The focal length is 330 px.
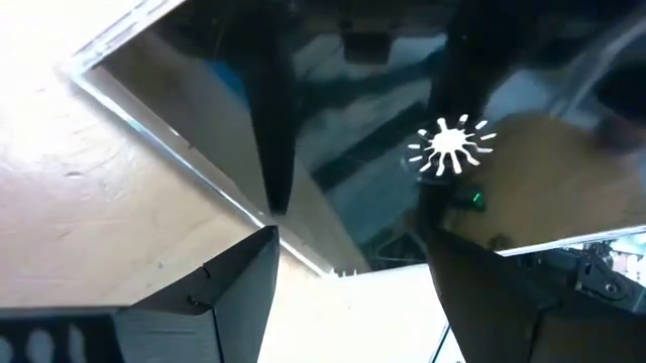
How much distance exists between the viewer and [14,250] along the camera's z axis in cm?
7.0

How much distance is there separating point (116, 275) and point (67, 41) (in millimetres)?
58

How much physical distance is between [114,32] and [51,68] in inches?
0.63

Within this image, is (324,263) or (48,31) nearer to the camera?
(48,31)

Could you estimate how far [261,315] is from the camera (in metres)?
0.09

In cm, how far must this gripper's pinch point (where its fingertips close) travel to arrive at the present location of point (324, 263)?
4.5

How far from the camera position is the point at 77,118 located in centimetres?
7.5

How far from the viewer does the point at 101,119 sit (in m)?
0.08

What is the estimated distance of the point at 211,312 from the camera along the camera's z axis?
0.188 feet

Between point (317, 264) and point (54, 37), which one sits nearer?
point (54, 37)

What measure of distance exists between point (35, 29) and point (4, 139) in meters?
0.02

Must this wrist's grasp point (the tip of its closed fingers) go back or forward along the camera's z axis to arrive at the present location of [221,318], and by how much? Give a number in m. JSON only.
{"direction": "back", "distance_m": 0.049}

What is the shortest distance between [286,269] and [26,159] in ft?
0.29

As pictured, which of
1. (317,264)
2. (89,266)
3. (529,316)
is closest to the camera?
(529,316)

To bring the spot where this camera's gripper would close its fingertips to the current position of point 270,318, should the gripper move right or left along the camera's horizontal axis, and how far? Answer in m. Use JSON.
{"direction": "left", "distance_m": 0.032}

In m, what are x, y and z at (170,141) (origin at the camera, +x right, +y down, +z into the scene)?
(-0.044, -0.012, 0.092)

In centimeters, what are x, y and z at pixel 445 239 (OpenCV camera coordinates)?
(3.5, 1.6, 9.5)

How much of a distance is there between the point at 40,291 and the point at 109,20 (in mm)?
66

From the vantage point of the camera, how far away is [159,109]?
0.282ft

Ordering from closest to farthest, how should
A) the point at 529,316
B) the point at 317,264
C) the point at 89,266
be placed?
1. the point at 529,316
2. the point at 89,266
3. the point at 317,264

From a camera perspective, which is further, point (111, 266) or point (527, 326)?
point (111, 266)

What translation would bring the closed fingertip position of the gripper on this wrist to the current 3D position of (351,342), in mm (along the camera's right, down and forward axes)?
(4, 67, 69)

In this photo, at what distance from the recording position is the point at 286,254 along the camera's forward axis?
0.13m

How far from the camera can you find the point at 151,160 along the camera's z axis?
8.9 centimetres

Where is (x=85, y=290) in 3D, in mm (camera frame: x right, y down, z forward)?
(-60, 27, 81)

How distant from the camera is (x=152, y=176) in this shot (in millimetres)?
90
